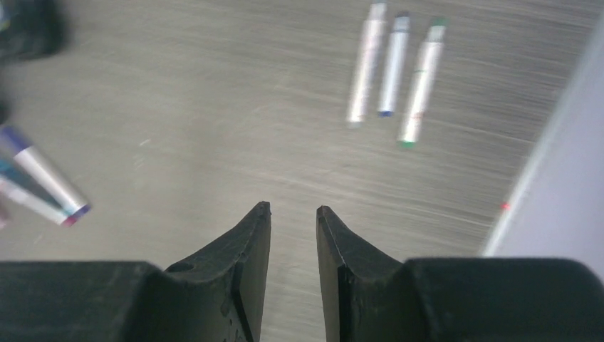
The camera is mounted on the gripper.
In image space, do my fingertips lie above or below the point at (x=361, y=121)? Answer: below
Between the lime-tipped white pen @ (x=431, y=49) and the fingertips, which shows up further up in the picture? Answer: the lime-tipped white pen @ (x=431, y=49)
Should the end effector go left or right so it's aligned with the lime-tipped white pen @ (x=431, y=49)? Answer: right
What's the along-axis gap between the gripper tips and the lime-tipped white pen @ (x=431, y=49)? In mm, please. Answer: 171
